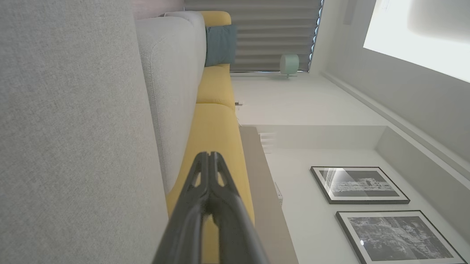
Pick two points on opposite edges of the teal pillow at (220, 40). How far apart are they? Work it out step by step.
Real size ≈ 43.3 cm
Endpoints: (220, 63), (221, 26)
Size in the image = √((221 - 220)² + (63 - 26)²) = 37 px
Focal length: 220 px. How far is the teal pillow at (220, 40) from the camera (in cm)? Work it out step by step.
Distance from the camera = focal length × real size / size in the image = 220 × 43.3 / 37 = 257.5 cm
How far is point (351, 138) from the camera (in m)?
2.157
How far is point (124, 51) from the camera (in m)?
0.306
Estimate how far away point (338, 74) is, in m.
3.291
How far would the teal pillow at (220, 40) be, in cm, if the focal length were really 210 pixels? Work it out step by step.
Distance from the camera = focal length × real size / size in the image = 210 × 43.3 / 37 = 245.8 cm
